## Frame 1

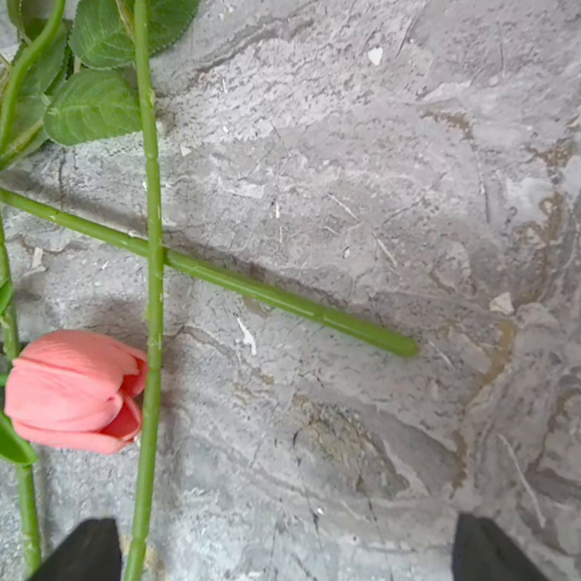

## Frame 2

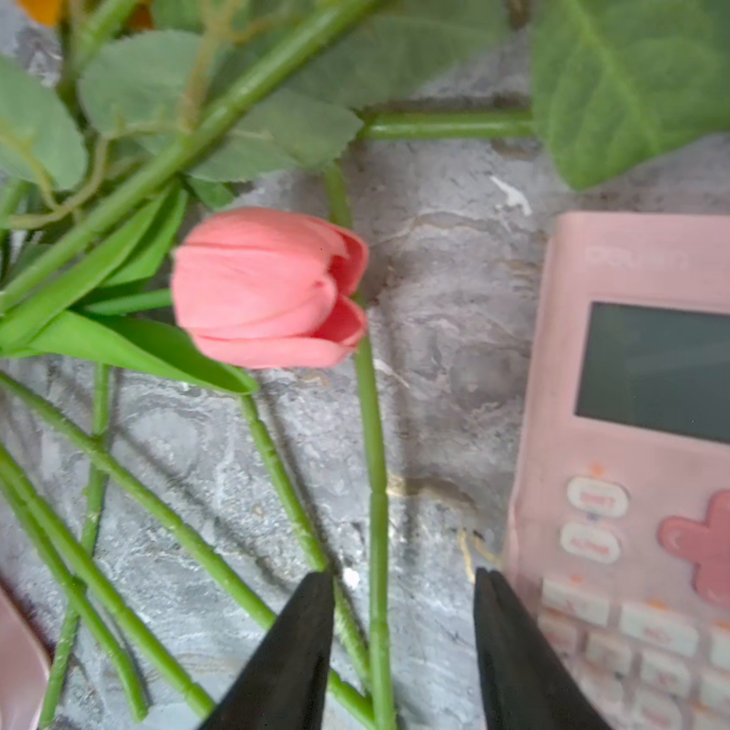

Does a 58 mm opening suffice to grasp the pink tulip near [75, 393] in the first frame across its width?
yep
